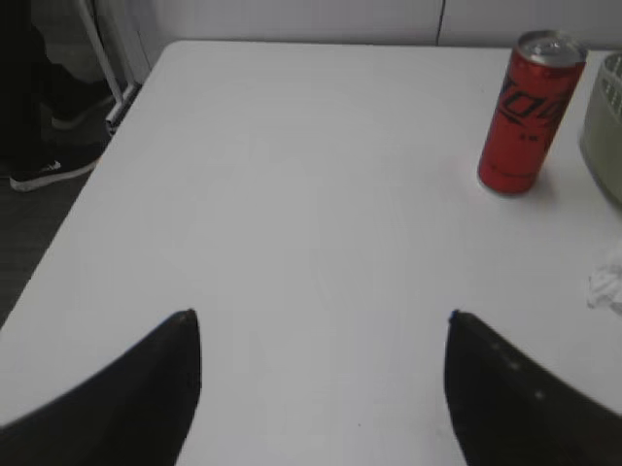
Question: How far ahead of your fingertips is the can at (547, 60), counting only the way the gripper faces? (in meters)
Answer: around 0.315 meters

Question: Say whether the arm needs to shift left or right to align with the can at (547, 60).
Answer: right

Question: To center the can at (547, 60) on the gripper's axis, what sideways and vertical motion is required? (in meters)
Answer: 0.190 meters to the right and 0.051 meters up

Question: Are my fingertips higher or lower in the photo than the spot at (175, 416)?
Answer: higher

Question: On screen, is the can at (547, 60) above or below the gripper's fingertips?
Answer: above

